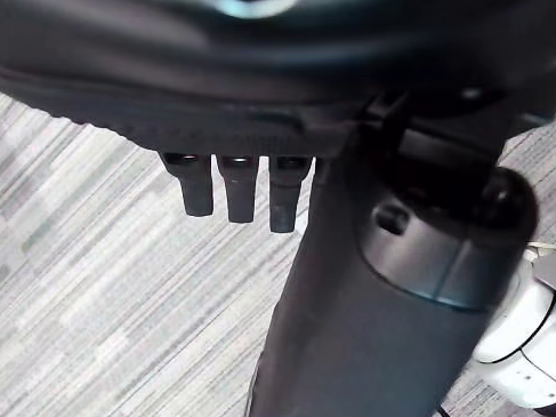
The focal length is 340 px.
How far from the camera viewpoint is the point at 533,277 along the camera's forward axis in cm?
21.1

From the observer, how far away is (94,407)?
690 millimetres

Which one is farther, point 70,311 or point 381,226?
point 70,311

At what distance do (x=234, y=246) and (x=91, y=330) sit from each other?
0.36 meters

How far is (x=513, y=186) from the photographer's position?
48 millimetres

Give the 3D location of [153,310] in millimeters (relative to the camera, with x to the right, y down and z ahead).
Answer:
(-255, 209, 696)

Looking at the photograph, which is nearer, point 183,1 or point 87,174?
point 183,1

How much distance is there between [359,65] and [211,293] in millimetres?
668

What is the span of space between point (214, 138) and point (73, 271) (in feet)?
2.76

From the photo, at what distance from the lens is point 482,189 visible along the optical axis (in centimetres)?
4.8

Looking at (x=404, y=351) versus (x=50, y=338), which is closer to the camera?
(x=404, y=351)

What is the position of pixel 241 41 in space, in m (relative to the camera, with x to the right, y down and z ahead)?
(-0.004, -0.019, 0.041)

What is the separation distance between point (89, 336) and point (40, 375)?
0.15 m

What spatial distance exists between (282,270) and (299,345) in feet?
1.89

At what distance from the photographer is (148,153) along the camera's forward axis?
77.8cm

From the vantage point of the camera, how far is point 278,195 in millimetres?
156

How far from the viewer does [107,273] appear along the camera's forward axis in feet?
2.44

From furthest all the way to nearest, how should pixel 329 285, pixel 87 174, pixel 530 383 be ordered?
pixel 87 174 → pixel 530 383 → pixel 329 285

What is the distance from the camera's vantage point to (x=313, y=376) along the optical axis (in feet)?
0.21

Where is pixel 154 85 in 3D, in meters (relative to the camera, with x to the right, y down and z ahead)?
(-0.016, -0.016, 0.047)

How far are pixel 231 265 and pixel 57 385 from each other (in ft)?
1.53

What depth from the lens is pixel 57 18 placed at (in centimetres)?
4.1

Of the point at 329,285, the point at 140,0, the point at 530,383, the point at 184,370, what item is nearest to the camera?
the point at 140,0
